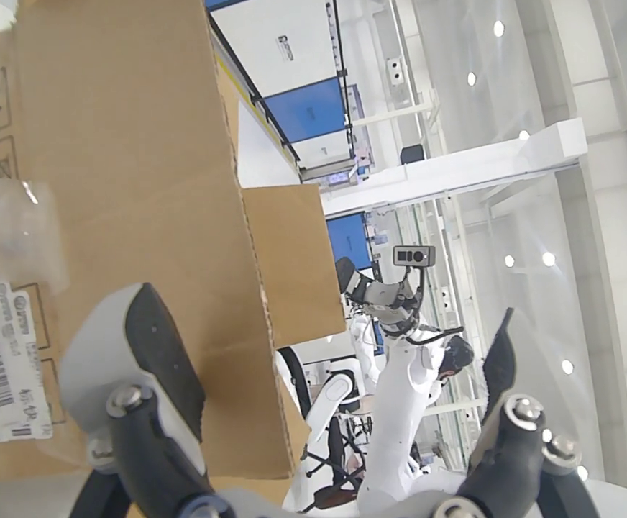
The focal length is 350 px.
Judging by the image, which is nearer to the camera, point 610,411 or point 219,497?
point 219,497

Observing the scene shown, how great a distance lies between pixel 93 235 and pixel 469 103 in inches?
279.67

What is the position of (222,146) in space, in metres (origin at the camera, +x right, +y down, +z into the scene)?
(-0.037, -0.045, 0.145)

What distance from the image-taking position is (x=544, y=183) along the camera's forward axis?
17.035ft

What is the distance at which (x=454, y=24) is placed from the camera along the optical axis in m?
5.946

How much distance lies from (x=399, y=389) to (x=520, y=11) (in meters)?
6.096

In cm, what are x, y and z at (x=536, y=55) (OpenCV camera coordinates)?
(302.1, -279.7, 463.6)

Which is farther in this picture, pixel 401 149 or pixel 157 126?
pixel 401 149

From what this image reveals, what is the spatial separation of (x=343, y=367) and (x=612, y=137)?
4594 millimetres

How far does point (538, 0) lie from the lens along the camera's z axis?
14.325 ft

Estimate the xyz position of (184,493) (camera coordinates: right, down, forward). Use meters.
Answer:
(-0.026, 0.047, 0.065)

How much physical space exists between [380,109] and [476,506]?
657.2cm

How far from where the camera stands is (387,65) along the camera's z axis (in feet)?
18.691

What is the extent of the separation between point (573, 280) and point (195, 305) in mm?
6199

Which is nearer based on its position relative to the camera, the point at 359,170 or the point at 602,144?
the point at 602,144

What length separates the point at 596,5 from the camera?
12.985ft

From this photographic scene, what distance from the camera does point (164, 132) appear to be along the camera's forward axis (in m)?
0.154

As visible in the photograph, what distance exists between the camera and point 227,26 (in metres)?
3.062

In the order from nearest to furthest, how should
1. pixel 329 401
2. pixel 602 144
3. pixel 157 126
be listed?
pixel 157 126, pixel 329 401, pixel 602 144

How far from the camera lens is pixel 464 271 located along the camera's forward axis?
640.0 cm

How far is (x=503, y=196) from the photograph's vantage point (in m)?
6.137

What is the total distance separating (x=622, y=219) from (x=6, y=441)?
18.539 feet

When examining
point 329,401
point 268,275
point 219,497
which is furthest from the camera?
point 329,401
